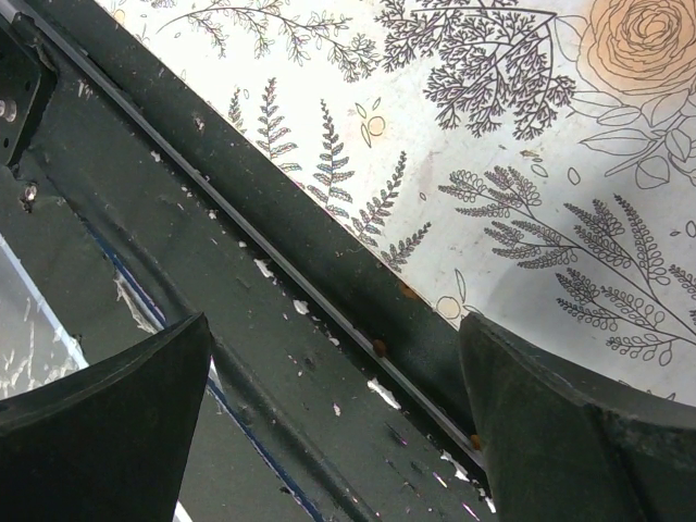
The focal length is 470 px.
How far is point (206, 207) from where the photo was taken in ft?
0.72

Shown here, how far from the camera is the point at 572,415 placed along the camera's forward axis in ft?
0.26

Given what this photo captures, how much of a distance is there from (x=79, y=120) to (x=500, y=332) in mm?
262

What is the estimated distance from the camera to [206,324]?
146 millimetres

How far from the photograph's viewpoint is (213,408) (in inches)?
8.31

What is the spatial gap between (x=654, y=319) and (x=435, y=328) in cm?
6.6

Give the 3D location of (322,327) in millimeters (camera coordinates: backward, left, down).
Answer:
(-189, 10, 27)

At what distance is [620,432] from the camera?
65 mm

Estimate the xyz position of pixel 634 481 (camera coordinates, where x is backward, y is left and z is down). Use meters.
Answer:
(-0.062, -0.038, 0.029)

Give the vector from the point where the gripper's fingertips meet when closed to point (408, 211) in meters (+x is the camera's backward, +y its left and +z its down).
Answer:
(-0.024, -0.027, -0.038)

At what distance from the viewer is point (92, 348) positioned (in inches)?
9.97

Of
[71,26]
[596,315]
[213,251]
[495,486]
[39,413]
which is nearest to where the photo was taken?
[39,413]

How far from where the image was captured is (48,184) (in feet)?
0.90

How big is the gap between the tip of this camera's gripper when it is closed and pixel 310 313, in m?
0.04

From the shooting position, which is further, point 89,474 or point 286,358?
point 286,358

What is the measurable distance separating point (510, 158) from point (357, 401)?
104 mm

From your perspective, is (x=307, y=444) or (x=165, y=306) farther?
(x=165, y=306)

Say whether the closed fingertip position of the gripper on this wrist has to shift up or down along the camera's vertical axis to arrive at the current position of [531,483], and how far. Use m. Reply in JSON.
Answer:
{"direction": "down", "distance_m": 0.025}

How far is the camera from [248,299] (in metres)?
0.21

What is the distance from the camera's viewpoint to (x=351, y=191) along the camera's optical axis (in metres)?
0.18

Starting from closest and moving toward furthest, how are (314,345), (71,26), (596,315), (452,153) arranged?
(596,315), (452,153), (314,345), (71,26)

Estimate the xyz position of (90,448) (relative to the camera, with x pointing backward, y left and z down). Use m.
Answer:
(-0.077, 0.043, 0.031)

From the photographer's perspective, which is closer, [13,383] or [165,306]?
[165,306]

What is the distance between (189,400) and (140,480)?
0.03 metres

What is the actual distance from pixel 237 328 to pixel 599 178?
15.2cm

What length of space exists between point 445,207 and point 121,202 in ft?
0.58

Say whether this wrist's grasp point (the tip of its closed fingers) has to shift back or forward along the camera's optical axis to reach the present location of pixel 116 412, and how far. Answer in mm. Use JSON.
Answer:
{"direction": "back", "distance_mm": 63}
